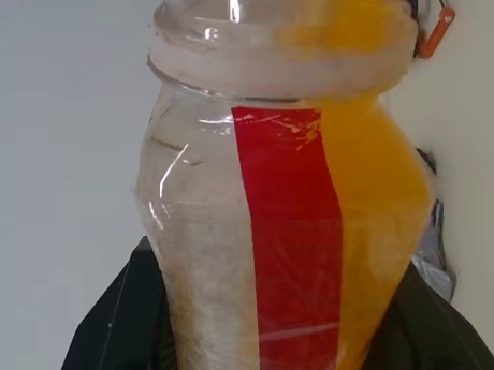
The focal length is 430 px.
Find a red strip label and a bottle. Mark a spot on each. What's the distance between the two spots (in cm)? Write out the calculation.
Red strip label: at (292, 242), depth ~ 5.7 cm
Bottle: at (311, 279), depth ~ 6.0 cm
Gap across the image ~ 0.6 cm
Depth gap = 6.0 - 5.7 = 0.3 cm
Total distance = sqrt(gap across the image**2 + depth gap**2) = sqrt(0.6**2 + 0.3**2) = 0.7 cm
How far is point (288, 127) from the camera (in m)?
0.060
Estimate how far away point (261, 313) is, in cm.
6.3
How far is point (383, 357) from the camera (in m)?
0.068
